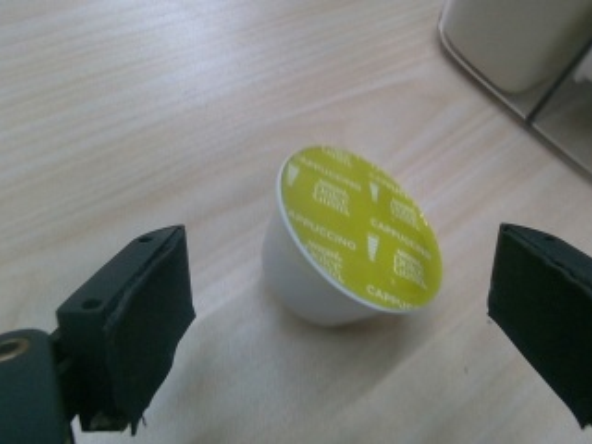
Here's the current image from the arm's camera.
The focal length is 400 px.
The yellow-topped cappuccino capsule seen at (357, 237) lies at roughly 11 centimeters from the camera.
Seen from the camera, the point at (84, 200) lies at a depth of 15 centimeters.
Comparing the point at (391, 21) and the point at (91, 54), the smaller distance from the camera belongs to the point at (91, 54).
Relative to the camera, the point at (293, 337) sits at a depth of 13 centimeters.
